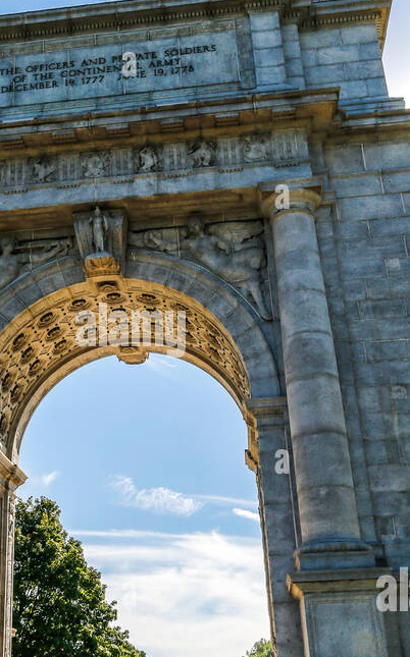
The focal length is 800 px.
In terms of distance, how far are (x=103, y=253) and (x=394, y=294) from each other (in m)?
6.67

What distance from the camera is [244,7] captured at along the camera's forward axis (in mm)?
21339

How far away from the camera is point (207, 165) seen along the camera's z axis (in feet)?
63.5

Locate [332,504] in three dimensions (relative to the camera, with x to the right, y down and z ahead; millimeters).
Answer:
(2375, 3303, 15105)

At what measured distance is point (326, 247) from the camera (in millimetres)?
18800

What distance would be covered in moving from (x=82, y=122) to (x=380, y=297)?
809 centimetres

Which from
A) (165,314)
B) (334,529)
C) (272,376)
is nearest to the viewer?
(334,529)

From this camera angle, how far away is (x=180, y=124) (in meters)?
19.1

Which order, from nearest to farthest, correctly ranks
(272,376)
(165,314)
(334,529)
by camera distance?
(334,529) → (272,376) → (165,314)

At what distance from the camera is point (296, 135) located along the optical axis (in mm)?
19326

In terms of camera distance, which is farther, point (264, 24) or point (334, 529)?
point (264, 24)

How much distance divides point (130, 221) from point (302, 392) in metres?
6.42

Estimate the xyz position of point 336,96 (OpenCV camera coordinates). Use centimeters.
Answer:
(295, -529, 1906)

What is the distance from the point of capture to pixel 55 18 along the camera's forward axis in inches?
844

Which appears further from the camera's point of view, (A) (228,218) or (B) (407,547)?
(A) (228,218)

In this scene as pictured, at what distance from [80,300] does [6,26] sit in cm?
774

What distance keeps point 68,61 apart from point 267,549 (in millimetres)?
13511

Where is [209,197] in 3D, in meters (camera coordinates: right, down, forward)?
(0.08, -3.08, 19.18)

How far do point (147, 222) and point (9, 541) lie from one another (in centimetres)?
931

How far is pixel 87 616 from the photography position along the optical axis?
39.0 meters

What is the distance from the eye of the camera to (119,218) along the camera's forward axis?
62.7 feet

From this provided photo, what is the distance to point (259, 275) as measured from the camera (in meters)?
19.0
